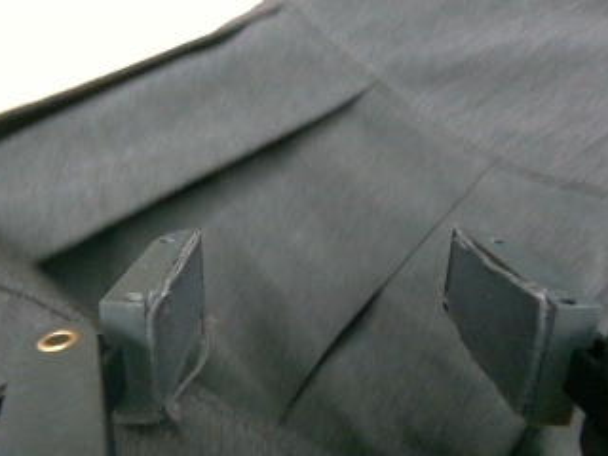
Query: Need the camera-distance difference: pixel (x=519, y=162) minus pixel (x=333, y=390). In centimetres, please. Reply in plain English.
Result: Relative to the camera, pixel (x=519, y=162) is deeper than pixel (x=333, y=390) by 3.1 centimeters.
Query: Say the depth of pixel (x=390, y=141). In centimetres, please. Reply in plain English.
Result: The depth at pixel (x=390, y=141) is 17.7 centimeters.
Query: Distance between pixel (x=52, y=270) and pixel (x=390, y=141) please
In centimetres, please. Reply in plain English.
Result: Pixel (x=52, y=270) and pixel (x=390, y=141) are 14.5 centimeters apart.
